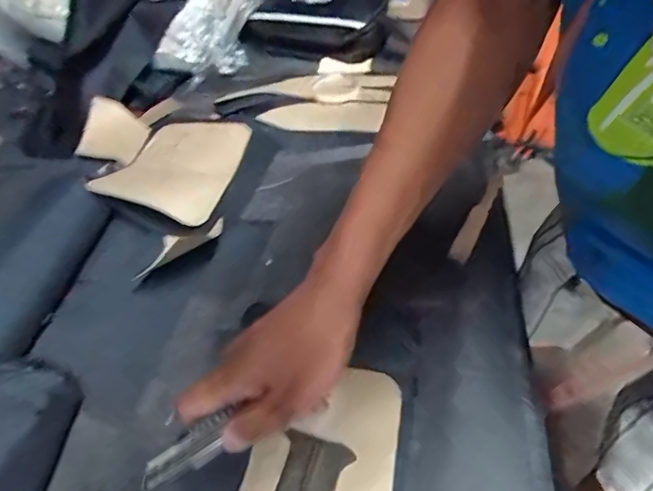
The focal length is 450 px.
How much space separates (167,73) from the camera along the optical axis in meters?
0.76

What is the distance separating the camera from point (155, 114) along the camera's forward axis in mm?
747

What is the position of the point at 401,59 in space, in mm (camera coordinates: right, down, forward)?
(145, -360, 869)

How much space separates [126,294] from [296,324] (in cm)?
31.1

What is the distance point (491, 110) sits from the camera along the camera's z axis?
12.62 inches

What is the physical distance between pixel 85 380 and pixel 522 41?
1.581 ft

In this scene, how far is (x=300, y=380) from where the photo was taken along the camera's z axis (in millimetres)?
282

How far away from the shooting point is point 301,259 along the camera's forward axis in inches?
20.73

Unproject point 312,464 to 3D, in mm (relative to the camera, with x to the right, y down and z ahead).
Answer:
(-11, 173, 354)

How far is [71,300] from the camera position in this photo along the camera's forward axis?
50.4 centimetres

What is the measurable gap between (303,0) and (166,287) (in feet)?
2.02

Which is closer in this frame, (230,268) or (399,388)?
(399,388)

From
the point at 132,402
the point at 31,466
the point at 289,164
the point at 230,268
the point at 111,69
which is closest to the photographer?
the point at 31,466

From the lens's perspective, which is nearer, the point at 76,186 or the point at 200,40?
the point at 76,186

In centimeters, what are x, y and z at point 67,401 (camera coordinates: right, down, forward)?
(-23.3, 14.0, 40.3)

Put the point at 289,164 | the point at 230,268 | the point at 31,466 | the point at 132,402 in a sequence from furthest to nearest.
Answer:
1. the point at 289,164
2. the point at 230,268
3. the point at 132,402
4. the point at 31,466

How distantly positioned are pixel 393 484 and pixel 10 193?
0.74 metres

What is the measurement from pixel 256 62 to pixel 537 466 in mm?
724

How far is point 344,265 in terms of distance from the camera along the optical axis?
287 mm

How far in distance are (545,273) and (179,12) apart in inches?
27.75

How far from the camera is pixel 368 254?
293mm

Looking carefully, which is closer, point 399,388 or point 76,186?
point 399,388

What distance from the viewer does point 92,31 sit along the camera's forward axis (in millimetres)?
676
